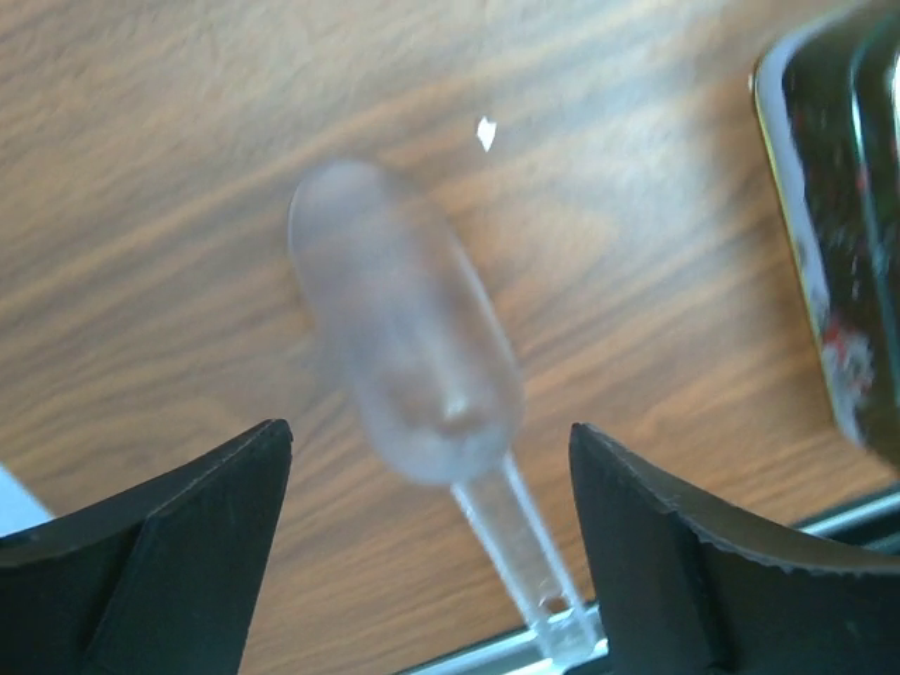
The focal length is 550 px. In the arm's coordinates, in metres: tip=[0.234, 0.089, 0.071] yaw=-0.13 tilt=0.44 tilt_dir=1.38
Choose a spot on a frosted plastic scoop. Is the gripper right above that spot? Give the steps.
Frosted plastic scoop: pixel (391, 287)
Where the gripper would land: (430, 347)
Error right in the picture ≈ -0.013 m
Error up in the picture ≈ 0.023 m
Picture right, in the arm's axes = (cos(yaw), sin(yaw)) = (cos(-0.13), sin(-0.13)) = (0.992, -0.130)
Picture up, in the arm's axes = (-sin(yaw), cos(yaw)) = (0.130, 0.992)
Move = error right * picture right + error up * picture up = -0.013 * (0.992, -0.130) + 0.023 * (0.130, 0.992) = (-0.010, 0.025) m
Goal = tip + move = (0.234, 0.089) + (-0.010, 0.025) = (0.224, 0.114) m
Length of the move = sqrt((-0.010)^2 + 0.025^2) = 0.027 m
Lined up (within 0.02 m)? 0.027 >= 0.02, so no
